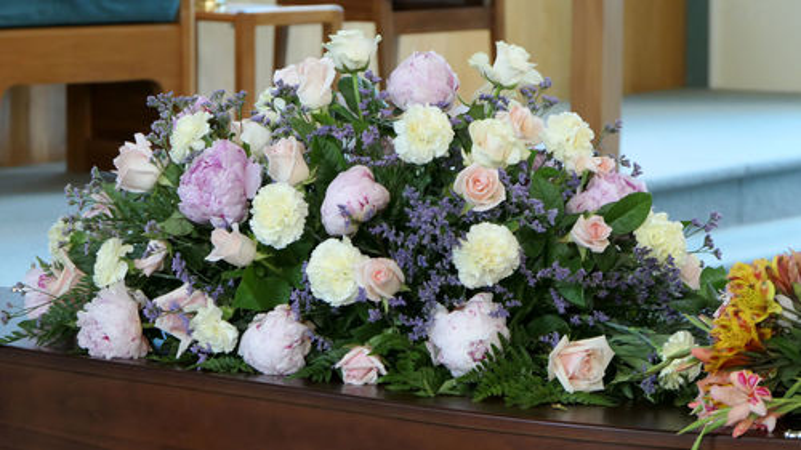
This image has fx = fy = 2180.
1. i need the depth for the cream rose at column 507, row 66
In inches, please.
98.0 in
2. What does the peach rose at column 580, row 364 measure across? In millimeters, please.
71 mm
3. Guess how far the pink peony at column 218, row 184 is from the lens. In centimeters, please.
242.0 cm
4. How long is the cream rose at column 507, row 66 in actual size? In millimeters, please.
85 mm
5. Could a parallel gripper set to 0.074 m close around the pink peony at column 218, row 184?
no
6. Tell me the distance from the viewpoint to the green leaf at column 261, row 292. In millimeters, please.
2419 mm
